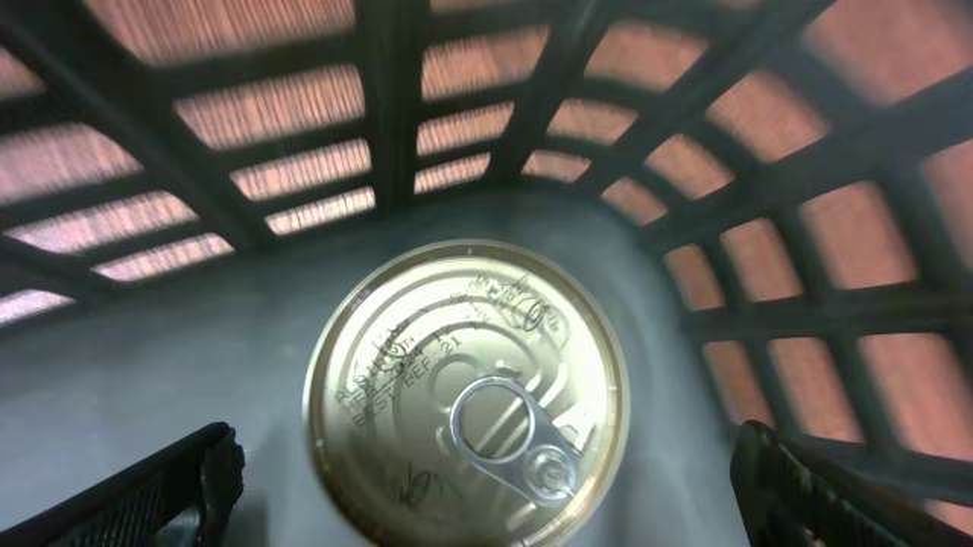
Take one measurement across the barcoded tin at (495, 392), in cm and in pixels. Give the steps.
True span ~ 7.7 cm
Edges: (306, 391), (627, 394)
Span in the image = sqrt((627 - 306)**2 + (394 - 391)**2) = 321 px
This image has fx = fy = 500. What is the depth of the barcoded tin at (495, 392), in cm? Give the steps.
Distance = focal length * true span / span in the image = 500 * 7.7 / 321 = 12.0 cm
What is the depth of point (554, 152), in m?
0.129
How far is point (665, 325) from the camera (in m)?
0.154
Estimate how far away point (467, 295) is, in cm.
12.1
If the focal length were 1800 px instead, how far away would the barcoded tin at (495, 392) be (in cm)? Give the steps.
Distance = focal length * true span / span in the image = 1800 * 7.7 / 321 = 43.2 cm
